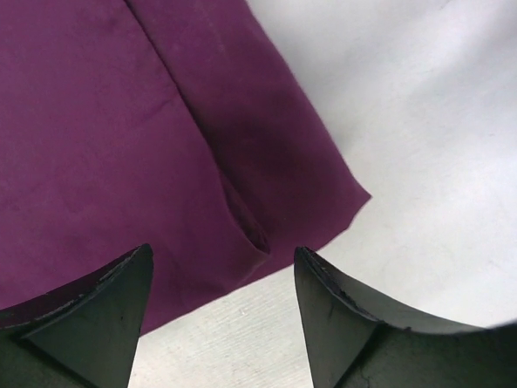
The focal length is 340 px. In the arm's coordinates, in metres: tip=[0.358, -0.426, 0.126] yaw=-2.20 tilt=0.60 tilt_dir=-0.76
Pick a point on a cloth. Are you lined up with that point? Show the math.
Cloth: pixel (125, 124)
Going straight down, the gripper lands at: (222, 234)
Gap right in the image: about -0.048 m
Gap up in the image: about 0.053 m
Image right, in the arm's axes = (cos(yaw), sin(yaw)) = (cos(-2.20), sin(-2.20)) = (-0.589, -0.808)
Image up, in the arm's axes = (-sin(yaw), cos(yaw)) = (0.808, -0.589)
Move = gap right * image right + gap up * image up = -0.048 * (-0.589, -0.808) + 0.053 * (0.808, -0.589) = (0.071, 0.008) m
Goal = tip + move = (0.358, -0.426) + (0.071, 0.008) = (0.429, -0.418) m
Distance to move = sqrt(0.071^2 + 0.008^2) = 0.071 m
Lined up (within 0.02 m)? 0.071 >= 0.02, so no
